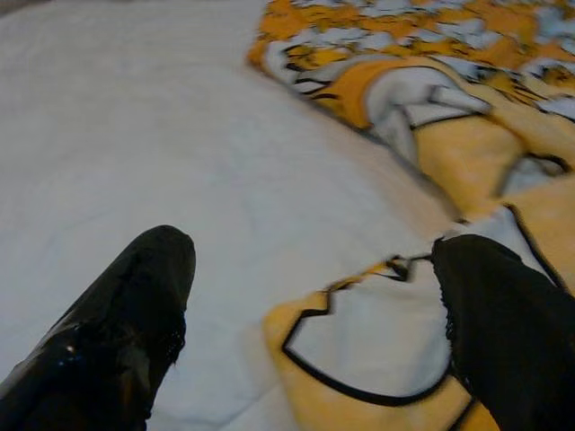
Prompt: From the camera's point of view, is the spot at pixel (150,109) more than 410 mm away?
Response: Yes.

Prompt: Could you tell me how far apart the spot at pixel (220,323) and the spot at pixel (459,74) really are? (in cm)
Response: 34.9 cm or so.

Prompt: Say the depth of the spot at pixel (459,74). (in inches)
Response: Maybe 15.3 in.

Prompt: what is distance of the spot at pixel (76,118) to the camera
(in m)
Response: Looks like 0.508 m.

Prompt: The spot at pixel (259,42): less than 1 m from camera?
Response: Yes.

